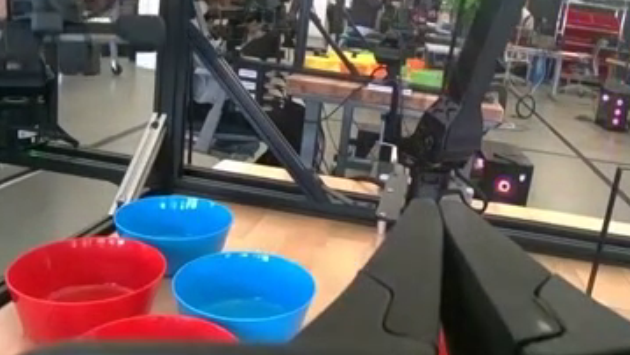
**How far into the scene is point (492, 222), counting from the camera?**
76.8 cm

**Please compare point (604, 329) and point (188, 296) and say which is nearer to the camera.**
Point (604, 329)

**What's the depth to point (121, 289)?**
53.3 cm

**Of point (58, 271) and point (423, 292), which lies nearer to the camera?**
Point (423, 292)

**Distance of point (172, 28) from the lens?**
73.8 cm

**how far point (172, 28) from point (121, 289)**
35.5 cm

